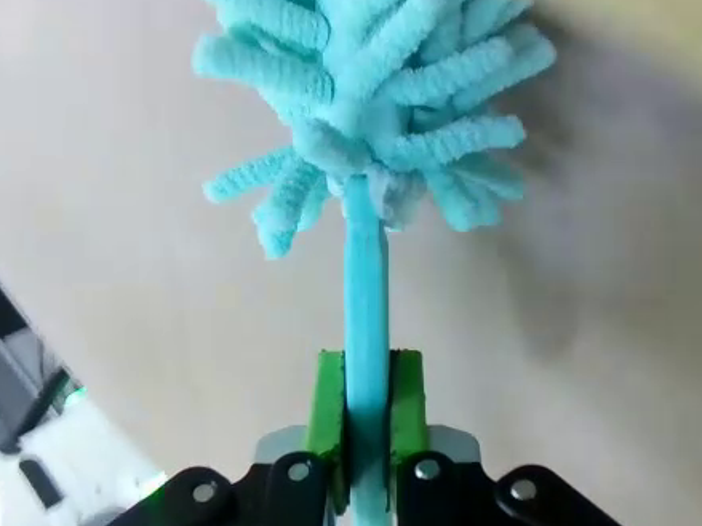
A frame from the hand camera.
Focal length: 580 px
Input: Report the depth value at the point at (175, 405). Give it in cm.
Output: 35.8 cm
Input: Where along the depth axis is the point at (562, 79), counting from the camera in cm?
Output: 16.9 cm
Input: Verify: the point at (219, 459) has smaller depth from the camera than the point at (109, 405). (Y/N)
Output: Y
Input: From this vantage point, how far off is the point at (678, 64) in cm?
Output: 14.7 cm
